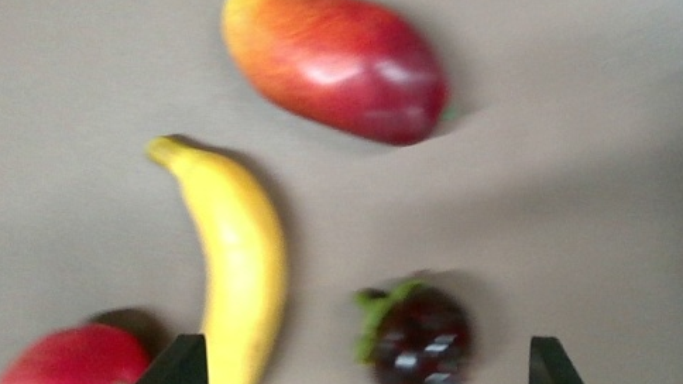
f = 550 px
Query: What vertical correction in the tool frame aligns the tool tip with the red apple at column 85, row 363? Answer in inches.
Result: down: 2.2
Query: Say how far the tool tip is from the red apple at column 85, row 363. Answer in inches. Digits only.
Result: 8.0
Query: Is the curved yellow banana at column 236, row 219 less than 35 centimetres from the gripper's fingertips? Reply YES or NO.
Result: YES.
